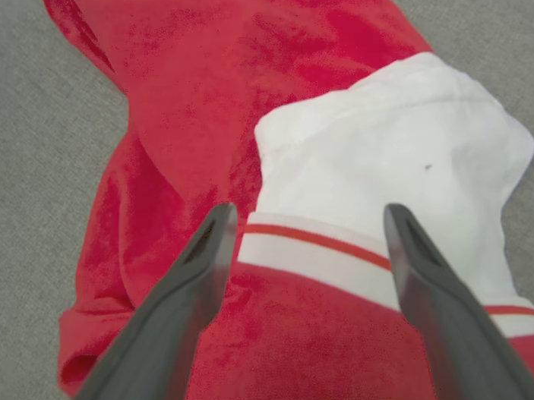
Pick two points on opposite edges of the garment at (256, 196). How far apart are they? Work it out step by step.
Actual span ≈ 19.9 cm
Edges: (93, 205), (515, 184)
Span in pixels = √((515 − 93)² + (205 − 184)²) = 423 px
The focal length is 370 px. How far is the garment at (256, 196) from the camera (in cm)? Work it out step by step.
Depth = focal length × actual span / span in pixels = 370 × 19.9 / 423 = 17.4 cm
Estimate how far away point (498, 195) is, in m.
0.156
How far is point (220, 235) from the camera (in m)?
0.092
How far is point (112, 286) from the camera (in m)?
0.174
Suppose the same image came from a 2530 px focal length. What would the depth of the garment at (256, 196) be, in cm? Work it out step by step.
Depth = focal length × actual span / span in pixels = 2530 × 19.9 / 423 = 119.0 cm
